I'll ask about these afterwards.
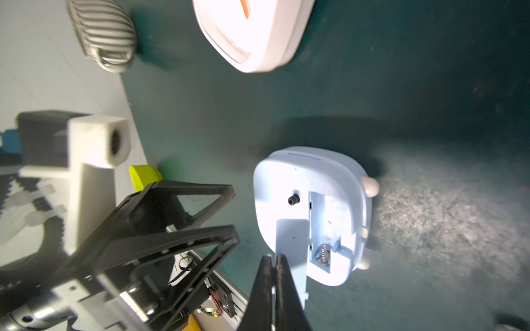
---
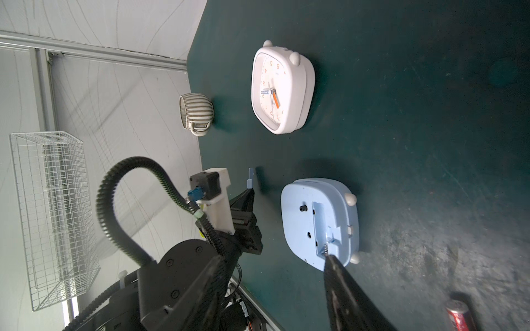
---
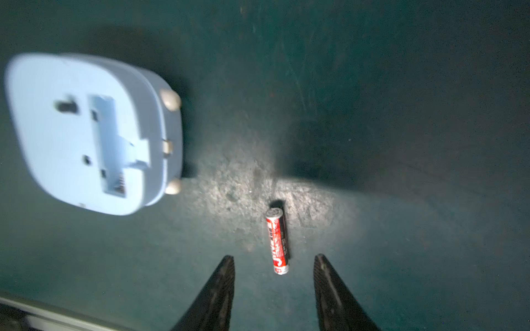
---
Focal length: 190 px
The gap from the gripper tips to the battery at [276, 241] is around 46 millimetres.
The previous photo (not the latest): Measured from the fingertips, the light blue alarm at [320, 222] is 121 millimetres away.
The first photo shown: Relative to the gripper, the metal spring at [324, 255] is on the right.
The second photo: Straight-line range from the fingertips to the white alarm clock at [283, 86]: 178 millimetres.
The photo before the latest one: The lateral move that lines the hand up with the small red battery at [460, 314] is 137 millimetres to the right.
